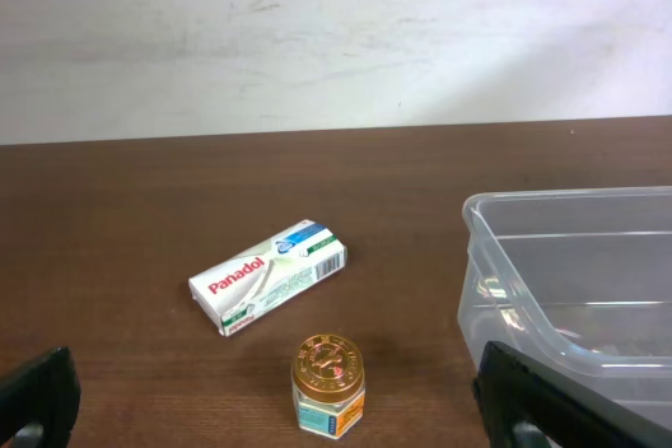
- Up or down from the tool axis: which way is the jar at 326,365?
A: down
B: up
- A
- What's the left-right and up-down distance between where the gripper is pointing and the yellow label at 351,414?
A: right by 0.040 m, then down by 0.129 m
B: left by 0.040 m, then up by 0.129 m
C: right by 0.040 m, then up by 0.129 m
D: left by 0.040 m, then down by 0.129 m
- A
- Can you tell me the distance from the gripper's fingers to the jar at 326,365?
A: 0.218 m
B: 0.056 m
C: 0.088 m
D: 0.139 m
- D
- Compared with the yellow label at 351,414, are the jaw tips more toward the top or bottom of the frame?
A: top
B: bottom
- A
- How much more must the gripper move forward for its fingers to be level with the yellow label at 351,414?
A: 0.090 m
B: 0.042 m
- A
